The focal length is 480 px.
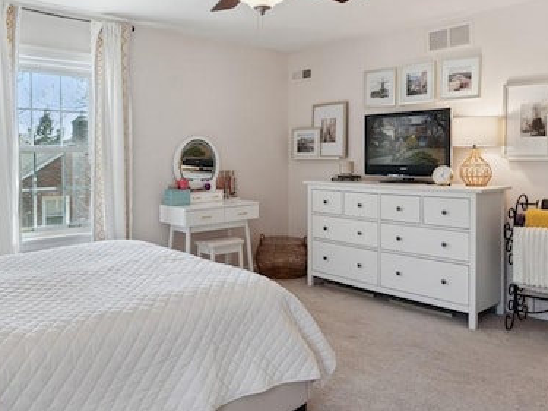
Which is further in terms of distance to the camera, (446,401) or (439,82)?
(439,82)

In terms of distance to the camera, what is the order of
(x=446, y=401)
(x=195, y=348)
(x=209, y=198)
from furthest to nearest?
1. (x=209, y=198)
2. (x=446, y=401)
3. (x=195, y=348)

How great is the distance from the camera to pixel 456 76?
13.6 ft

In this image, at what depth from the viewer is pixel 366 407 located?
2.53m

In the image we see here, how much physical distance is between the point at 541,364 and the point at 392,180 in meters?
1.98

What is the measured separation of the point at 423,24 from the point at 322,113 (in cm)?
139

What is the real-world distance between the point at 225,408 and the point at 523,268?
8.16 ft

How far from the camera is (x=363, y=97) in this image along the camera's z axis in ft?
15.9

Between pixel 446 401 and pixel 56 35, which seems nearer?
pixel 446 401

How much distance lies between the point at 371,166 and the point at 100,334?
344cm

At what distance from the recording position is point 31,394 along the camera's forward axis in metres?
1.55

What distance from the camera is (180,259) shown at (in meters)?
2.66

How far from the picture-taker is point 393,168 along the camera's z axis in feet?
14.7

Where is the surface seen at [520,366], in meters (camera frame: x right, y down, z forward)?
(1.49, 0.96, 3.04)

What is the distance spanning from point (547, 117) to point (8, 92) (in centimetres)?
406

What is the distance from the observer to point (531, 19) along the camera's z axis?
3724 millimetres

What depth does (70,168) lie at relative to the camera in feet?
13.5

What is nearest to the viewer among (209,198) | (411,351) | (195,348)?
(195,348)

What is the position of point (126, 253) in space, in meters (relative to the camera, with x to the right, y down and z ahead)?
(-0.87, 0.28, 2.81)

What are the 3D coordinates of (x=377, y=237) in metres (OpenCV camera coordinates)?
(0.88, 0.27, 4.18)

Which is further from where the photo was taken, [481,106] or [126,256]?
[481,106]

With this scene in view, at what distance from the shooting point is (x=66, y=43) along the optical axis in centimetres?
390

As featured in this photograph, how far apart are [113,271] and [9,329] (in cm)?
80
